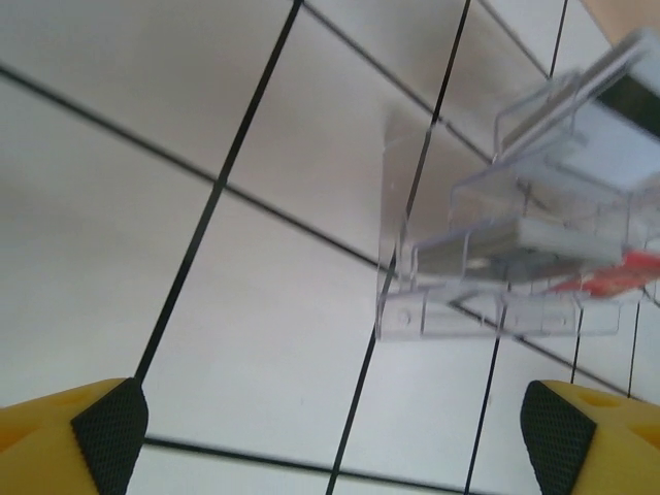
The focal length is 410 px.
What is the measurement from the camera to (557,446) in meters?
0.080

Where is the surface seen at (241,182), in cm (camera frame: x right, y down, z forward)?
(-3.6, -2.9, 17.2)

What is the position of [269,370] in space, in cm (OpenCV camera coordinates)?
(-2.5, 5.2, 17.4)

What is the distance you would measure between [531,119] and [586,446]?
4.60 inches

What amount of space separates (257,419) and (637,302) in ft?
1.256

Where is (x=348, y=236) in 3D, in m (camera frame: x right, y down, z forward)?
(0.010, -0.006, 0.200)

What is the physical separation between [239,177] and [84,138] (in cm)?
5.8

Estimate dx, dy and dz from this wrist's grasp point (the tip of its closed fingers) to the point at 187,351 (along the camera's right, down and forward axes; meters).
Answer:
(-0.055, 0.005, 0.062)

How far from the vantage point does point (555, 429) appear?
0.265 ft

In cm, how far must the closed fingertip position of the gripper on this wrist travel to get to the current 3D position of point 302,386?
9.3

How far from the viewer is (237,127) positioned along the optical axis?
17.2 cm

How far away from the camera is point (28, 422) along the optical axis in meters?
0.070

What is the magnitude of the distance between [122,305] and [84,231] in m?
0.029

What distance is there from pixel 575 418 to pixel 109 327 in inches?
5.50

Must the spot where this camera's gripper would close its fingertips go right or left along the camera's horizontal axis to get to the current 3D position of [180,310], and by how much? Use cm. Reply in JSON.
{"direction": "left", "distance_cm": 5.8}

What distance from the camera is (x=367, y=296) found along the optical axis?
20.5 cm

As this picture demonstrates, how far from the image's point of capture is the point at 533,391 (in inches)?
3.49

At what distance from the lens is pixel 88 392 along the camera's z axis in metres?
0.082

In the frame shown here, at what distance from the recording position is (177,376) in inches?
6.04

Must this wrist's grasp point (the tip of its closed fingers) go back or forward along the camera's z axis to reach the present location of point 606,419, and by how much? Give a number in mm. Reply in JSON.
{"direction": "back", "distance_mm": 24}

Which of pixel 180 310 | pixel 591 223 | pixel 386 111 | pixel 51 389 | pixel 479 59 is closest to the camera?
pixel 51 389

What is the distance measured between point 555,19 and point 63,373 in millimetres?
399

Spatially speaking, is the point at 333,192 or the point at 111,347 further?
the point at 333,192

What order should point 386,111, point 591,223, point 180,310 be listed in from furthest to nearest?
1. point 386,111
2. point 591,223
3. point 180,310

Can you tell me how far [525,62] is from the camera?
0.969 ft

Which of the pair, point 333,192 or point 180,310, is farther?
point 333,192

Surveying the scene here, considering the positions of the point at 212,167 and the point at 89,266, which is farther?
the point at 212,167
